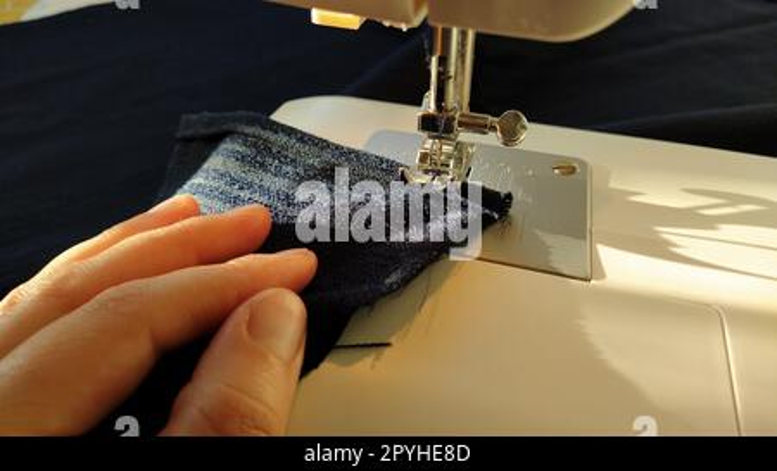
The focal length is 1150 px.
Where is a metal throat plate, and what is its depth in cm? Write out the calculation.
Position in the image: (534, 204)
Endpoints: (379, 131), (589, 244)
Size in the image = √((589 - 379)² + (244 - 131)²) = 238 px
Real size ≈ 8.5 cm
Depth = focal length × real size / size in the image = 1150 × 8.5 / 238 = 41.1 cm
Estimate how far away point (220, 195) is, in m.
0.40
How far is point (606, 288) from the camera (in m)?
0.37
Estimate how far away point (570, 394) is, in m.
0.34
